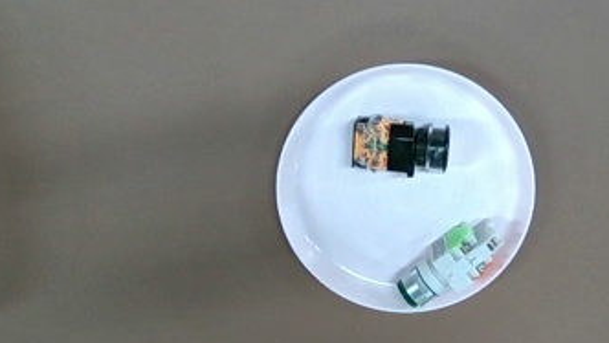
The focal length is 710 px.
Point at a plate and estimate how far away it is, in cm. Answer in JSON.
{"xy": [358, 226], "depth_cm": 52.7}
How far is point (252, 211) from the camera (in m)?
0.530
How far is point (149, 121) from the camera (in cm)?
51.5
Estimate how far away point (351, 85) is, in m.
0.497
